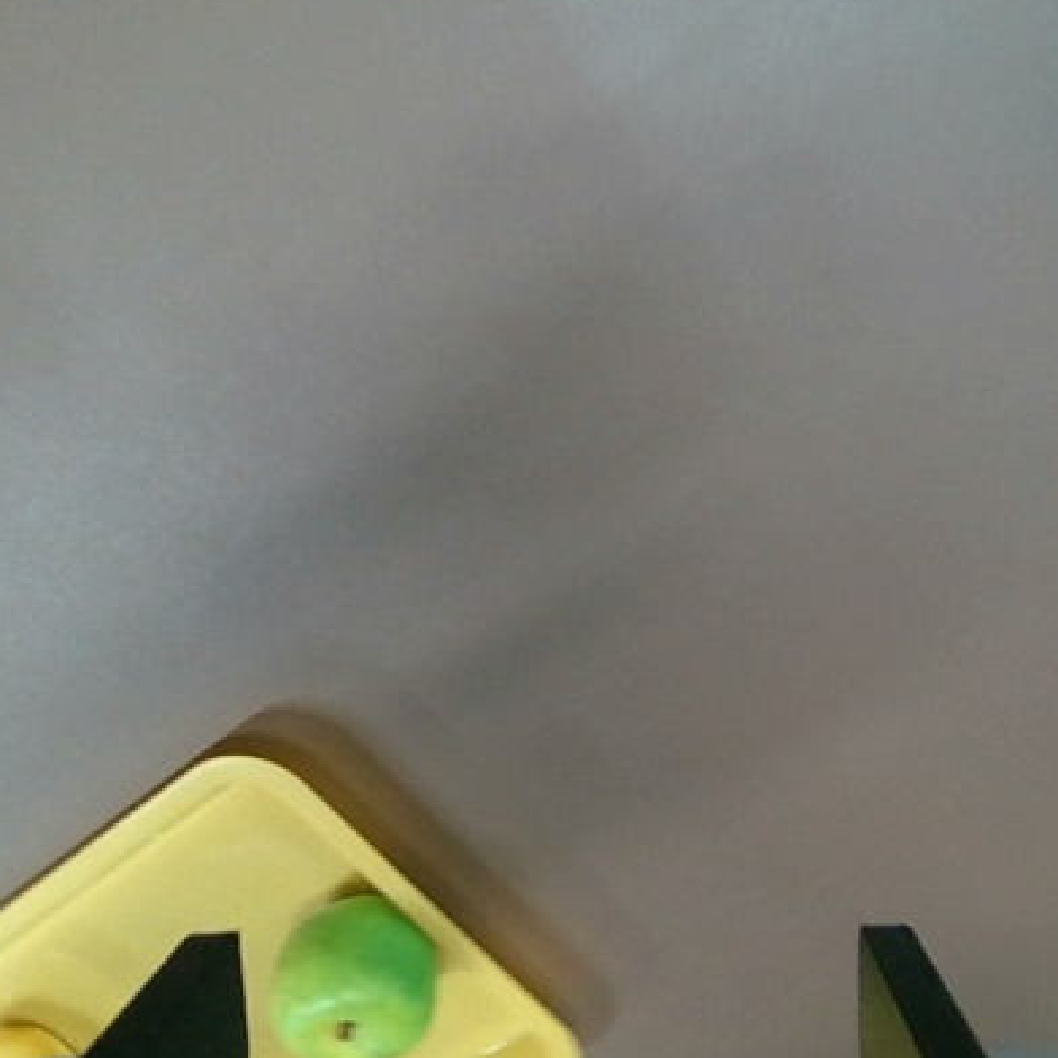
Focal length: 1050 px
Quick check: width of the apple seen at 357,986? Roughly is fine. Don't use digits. eighty-two millimetres
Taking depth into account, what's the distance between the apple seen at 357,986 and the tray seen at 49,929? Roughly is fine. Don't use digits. two hundred millimetres
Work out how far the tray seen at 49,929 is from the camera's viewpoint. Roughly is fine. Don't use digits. five hundred sixty-four millimetres
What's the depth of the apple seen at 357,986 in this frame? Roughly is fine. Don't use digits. four hundred ninety-two millimetres
